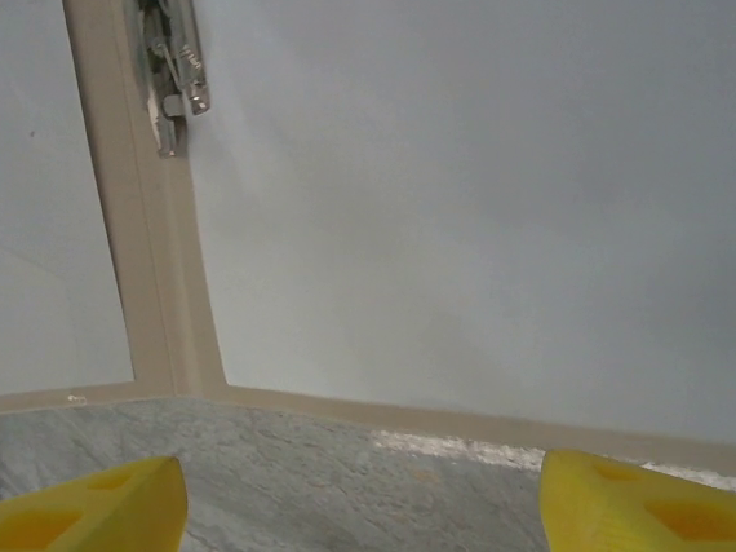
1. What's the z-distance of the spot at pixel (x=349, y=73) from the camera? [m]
roughly 0.158 m
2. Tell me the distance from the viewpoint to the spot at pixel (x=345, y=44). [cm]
roughly 15.7 cm
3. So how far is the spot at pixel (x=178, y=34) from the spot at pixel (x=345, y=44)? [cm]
roughly 7.8 cm
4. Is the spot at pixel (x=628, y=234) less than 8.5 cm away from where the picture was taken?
nope
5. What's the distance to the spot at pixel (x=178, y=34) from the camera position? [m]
roughly 0.193 m
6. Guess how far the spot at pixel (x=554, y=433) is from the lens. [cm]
roughly 14.0 cm
